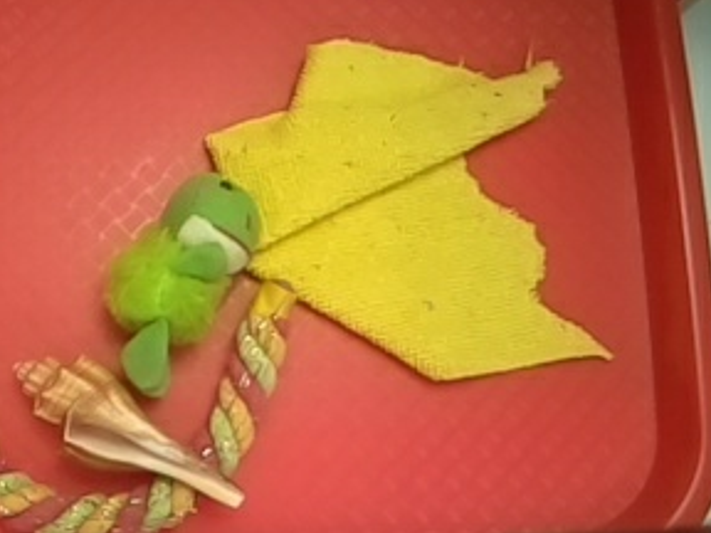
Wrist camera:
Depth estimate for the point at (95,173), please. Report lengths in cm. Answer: 29.1
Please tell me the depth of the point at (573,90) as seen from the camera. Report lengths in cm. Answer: 34.4
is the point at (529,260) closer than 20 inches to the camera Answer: yes
